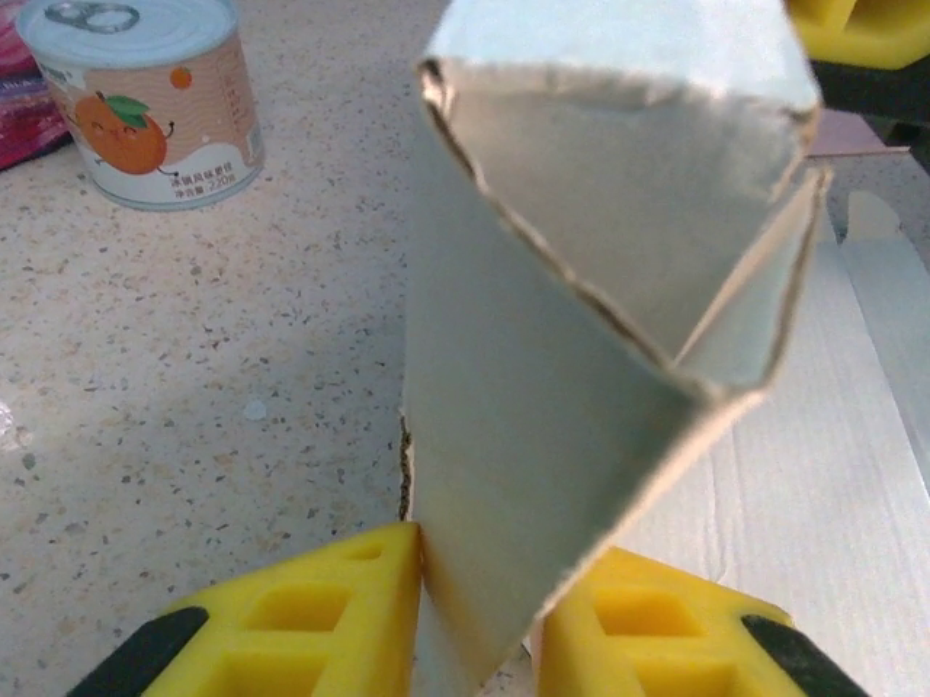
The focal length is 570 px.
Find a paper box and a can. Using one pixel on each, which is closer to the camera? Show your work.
Paper box: at (615, 225), depth ≈ 4.2 cm
Can: at (147, 76), depth ≈ 19.5 cm
Depths: 4.2 < 19.5
Closer to the camera: paper box
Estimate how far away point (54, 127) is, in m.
0.247
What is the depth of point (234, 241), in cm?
22.8
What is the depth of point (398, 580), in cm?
7.2
